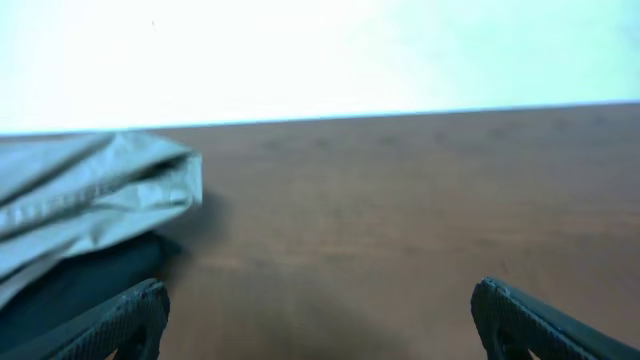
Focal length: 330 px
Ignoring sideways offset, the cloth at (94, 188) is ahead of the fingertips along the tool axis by 14.1cm.
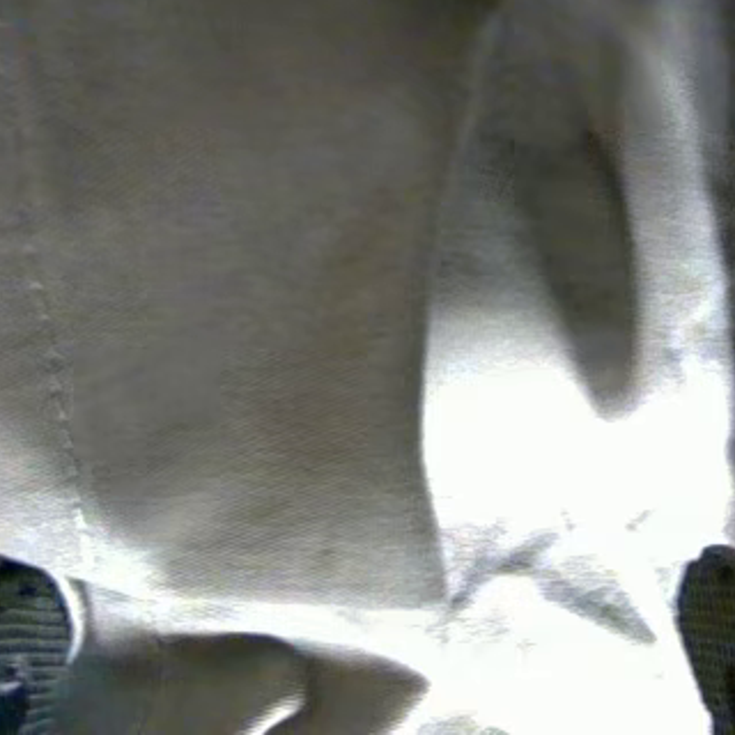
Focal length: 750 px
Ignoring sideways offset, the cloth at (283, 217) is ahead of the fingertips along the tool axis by 1.8cm.
